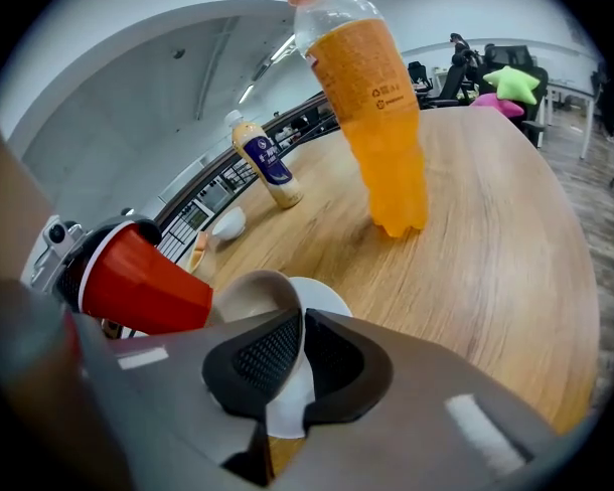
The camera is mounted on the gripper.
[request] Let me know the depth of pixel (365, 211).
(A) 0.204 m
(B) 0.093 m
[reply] A
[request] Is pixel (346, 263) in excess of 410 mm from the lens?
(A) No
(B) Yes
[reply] A
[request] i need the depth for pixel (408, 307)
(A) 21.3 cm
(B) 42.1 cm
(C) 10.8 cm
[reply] C
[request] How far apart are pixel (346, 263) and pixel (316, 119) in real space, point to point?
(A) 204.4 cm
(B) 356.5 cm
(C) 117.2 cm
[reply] B
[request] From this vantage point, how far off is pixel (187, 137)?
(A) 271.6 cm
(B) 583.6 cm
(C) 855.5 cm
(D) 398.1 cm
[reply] D
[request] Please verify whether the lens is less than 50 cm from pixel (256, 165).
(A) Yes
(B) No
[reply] A
